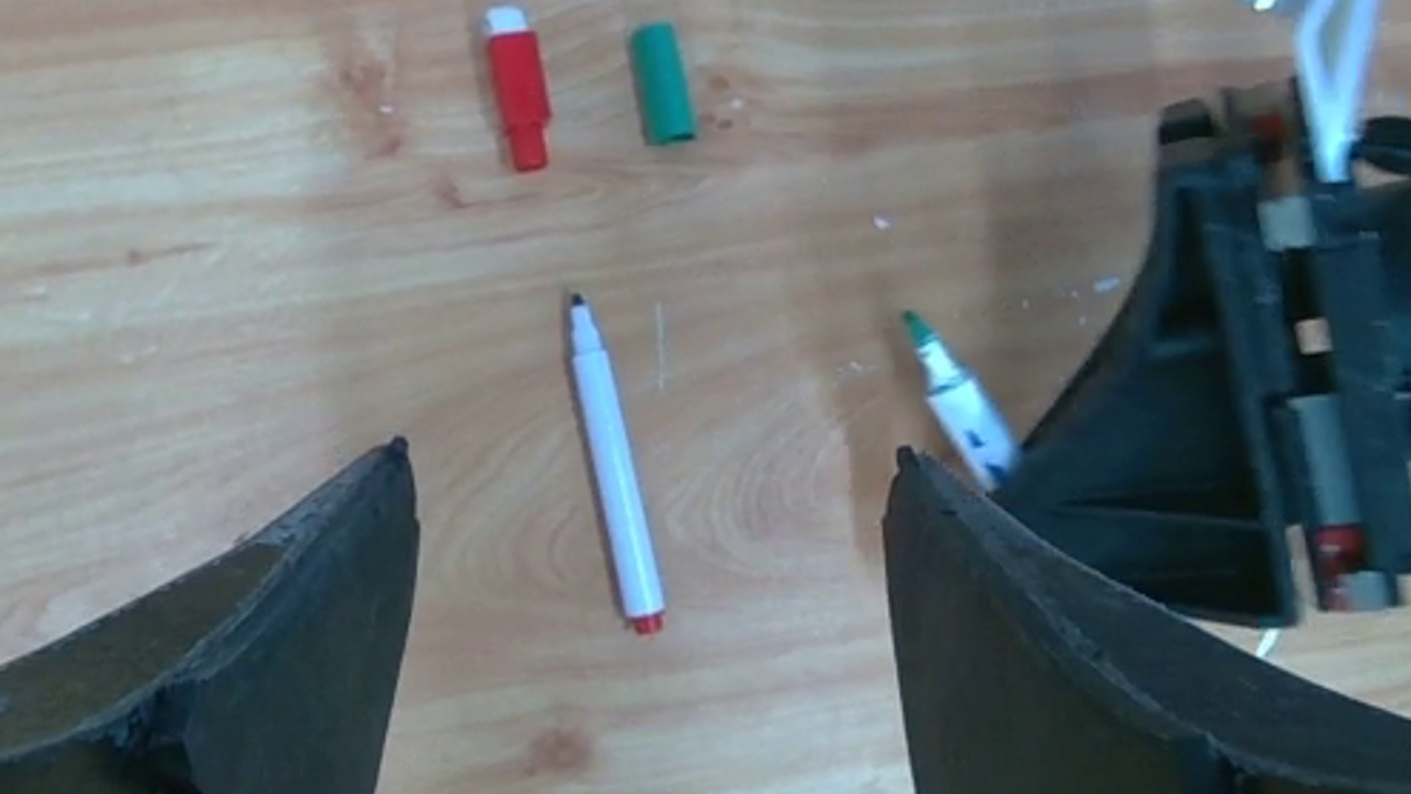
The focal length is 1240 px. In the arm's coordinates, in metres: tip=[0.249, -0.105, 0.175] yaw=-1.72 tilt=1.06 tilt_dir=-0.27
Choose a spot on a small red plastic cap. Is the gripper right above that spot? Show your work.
Small red plastic cap: at (518, 92)
Spot straight below the gripper: (515, 501)
Gap right in the image ≈ -0.004 m
Gap up in the image ≈ 0.100 m
Image right, in the arm's axes = (cos(yaw), sin(yaw)) = (cos(-1.72), sin(-1.72)) = (-0.149, -0.989)
Image up, in the arm's axes = (-sin(yaw), cos(yaw)) = (0.989, -0.149)
Move = gap right * image right + gap up * image up = -0.004 * (-0.149, -0.989) + 0.100 * (0.989, -0.149) = (0.099, -0.011) m
Goal = tip + move = (0.249, -0.105) + (0.099, -0.011) = (0.348, -0.116) m
Distance to move = sqrt(0.099^2 + (-0.011)^2) = 0.100 m
Lined up (within 0.02 m)? 0.100 >= 0.02, so no
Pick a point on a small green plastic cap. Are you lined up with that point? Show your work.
Small green plastic cap: at (661, 87)
Spot straight below the gripper: (515, 501)
Gap right in the image ≈ 0.033 m
Gap up in the image ≈ 0.106 m
Image right, in the arm's axes = (cos(yaw), sin(yaw)) = (cos(-1.72), sin(-1.72)) = (-0.149, -0.989)
Image up, in the arm's axes = (-sin(yaw), cos(yaw)) = (0.989, -0.149)
Move = gap right * image right + gap up * image up = 0.033 * (-0.149, -0.989) + 0.106 * (0.989, -0.149) = (0.100, -0.048) m
Goal = tip + move = (0.249, -0.105) + (0.100, -0.048) = (0.349, -0.153) m
Distance to move = sqrt(0.100^2 + (-0.048)^2) = 0.111 m
Lined up (within 0.02 m)? 0.111 >= 0.02, so no
